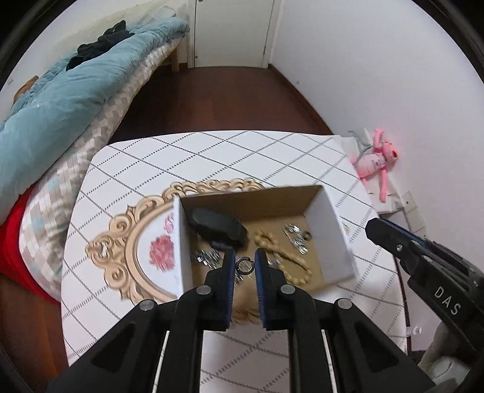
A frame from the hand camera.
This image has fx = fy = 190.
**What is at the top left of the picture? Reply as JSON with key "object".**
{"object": "bed"}

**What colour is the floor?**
Dark reddish brown

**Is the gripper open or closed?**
The gripper looks open, with its black fingers apart.

**Tell me the distance from the viewpoint to the cardboard box at pixel <336, 230>. I need it in inches.**
7.8 in.

